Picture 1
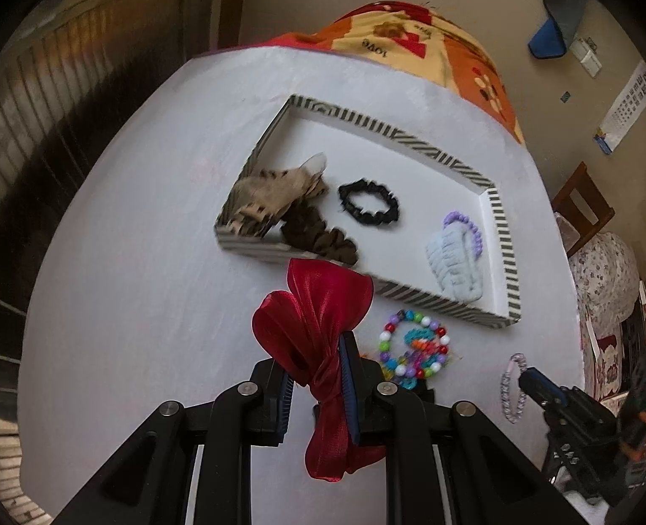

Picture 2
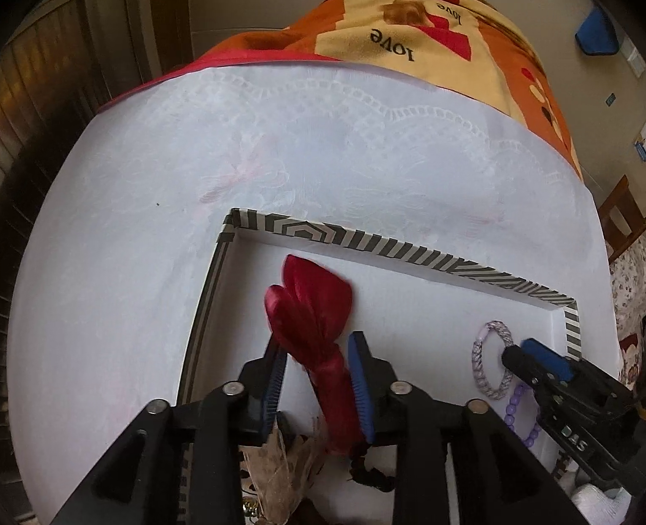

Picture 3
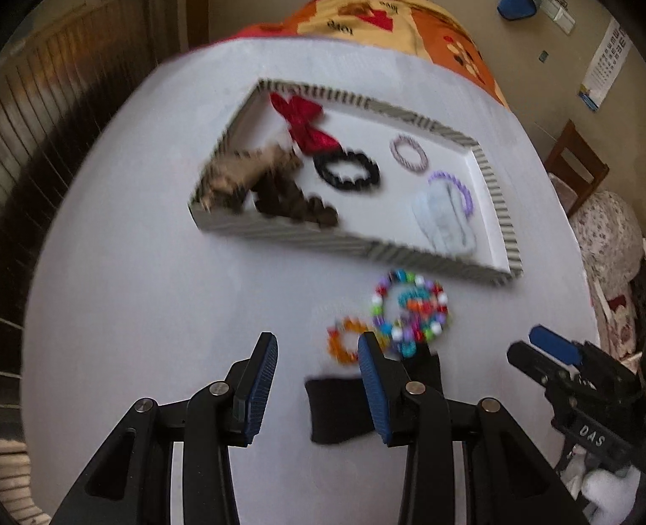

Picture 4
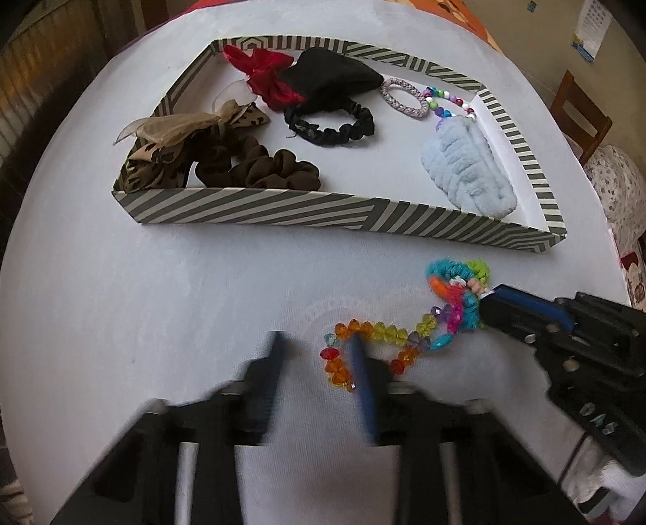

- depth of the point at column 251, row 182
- 12.8 cm
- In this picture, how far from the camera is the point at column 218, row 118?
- 13.0 cm
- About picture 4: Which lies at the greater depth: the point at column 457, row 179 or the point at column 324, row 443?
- the point at column 457, row 179
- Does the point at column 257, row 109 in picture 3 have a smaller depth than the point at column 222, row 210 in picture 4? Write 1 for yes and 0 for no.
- 0
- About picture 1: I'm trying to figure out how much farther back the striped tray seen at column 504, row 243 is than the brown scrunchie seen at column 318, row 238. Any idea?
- 7.7 cm
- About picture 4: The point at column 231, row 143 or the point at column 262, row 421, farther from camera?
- the point at column 231, row 143
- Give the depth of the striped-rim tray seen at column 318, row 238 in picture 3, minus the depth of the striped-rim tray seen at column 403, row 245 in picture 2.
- 5.2 cm
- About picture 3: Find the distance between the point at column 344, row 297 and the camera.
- 20.8 cm
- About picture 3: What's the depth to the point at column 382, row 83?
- 33.5 cm
